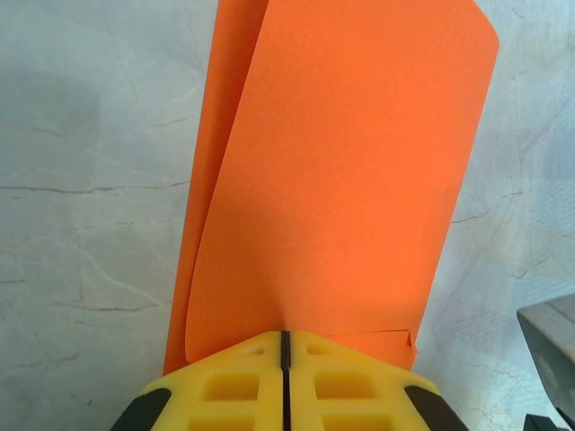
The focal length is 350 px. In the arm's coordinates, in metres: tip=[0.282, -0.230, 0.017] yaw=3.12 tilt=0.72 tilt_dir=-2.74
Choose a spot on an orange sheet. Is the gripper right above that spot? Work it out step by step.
Orange sheet: pixel (330, 204)
Spot straight below the gripper: (280, 346)
Gap right in the image ≈ 0.015 m
Gap up in the image ≈ 0.037 m
Image right, in the arm's axes = (cos(yaw), sin(yaw)) = (cos(3.12), sin(3.12)) = (-1.000, 0.022)
Image up, in the arm's axes = (-sin(yaw), cos(yaw)) = (-0.022, -1.000)
Move = gap right * image right + gap up * image up = 0.015 * (-1.000, 0.022) + 0.037 * (-0.022, -1.000) = (-0.016, -0.037) m
Goal = tip + move = (0.282, -0.230) + (-0.016, -0.037) = (0.266, -0.267) m
Length of the move = sqrt((-0.016)^2 + (-0.037)^2) = 0.040 m
Lined up (within 0.02 m)? 0.040 >= 0.02, so no
